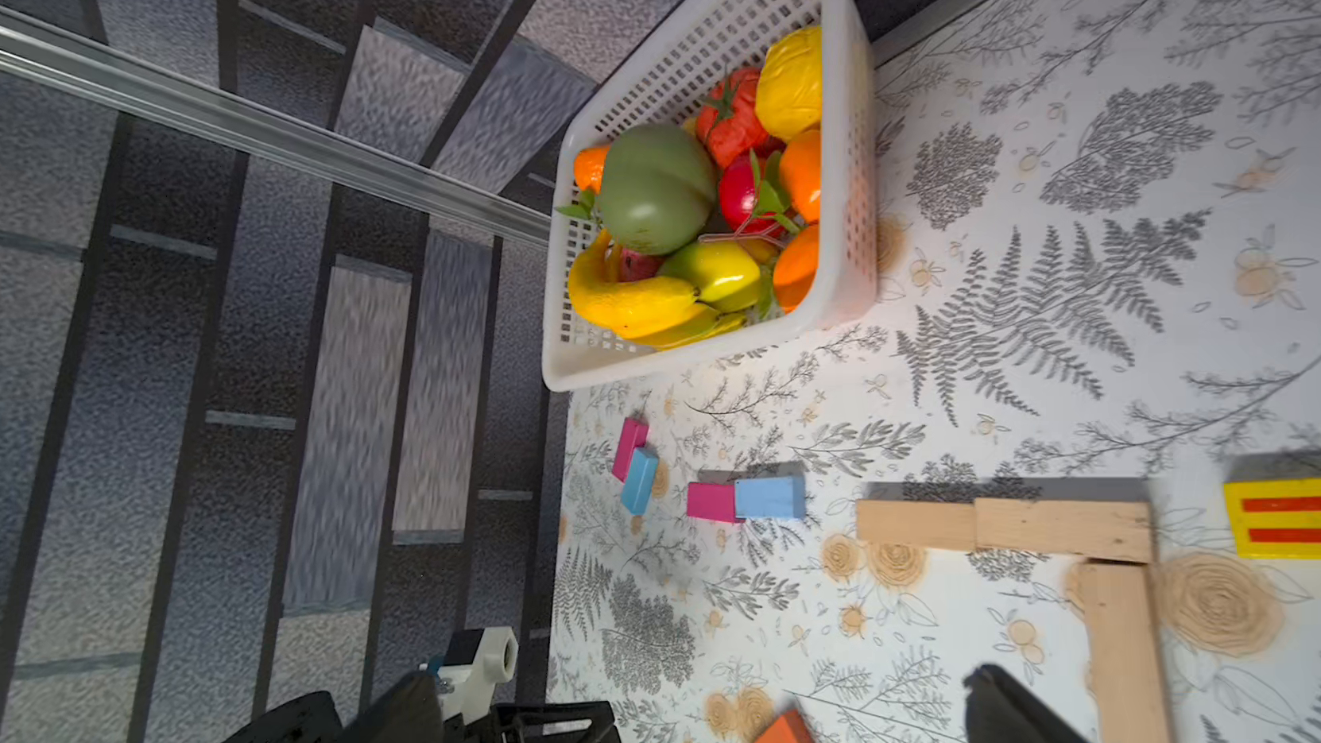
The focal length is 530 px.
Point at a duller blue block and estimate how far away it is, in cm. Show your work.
Position in the image: (645, 463)
Edge pixels: (631, 513), (646, 452)
Apparent size = sqrt((646 - 631)^2 + (513 - 452)^2) = 63 px
Actual size: about 6.1 cm
Depth = focal length * actual size / apparent size = 530 * 6.1 / 63 = 51.3 cm
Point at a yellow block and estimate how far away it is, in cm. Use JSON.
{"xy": [1302, 513], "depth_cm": 20.6}
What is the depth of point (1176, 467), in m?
0.246
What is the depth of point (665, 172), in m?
0.414
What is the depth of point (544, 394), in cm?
76.5
